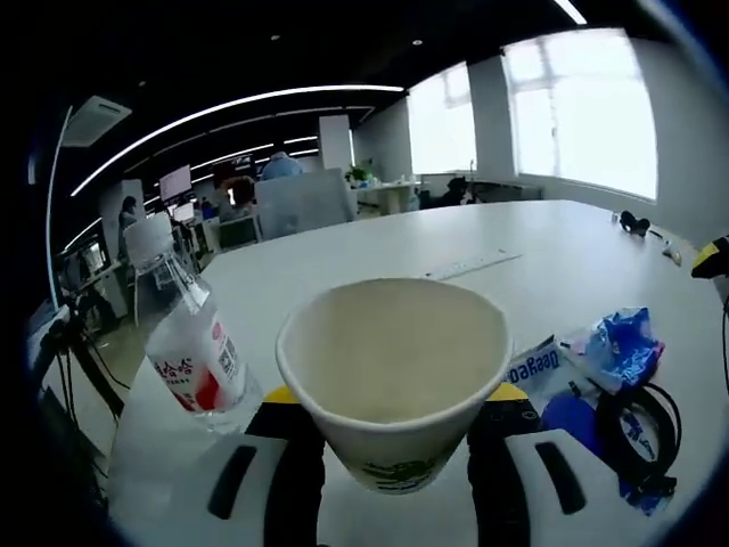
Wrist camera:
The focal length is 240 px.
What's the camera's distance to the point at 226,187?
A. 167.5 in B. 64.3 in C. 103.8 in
B
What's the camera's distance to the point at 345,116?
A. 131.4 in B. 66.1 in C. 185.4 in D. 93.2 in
C
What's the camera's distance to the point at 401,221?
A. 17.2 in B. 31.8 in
B
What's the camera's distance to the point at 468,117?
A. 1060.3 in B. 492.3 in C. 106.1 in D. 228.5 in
C
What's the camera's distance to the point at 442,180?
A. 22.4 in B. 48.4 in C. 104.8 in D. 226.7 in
C
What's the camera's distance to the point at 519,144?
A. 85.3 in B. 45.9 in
A
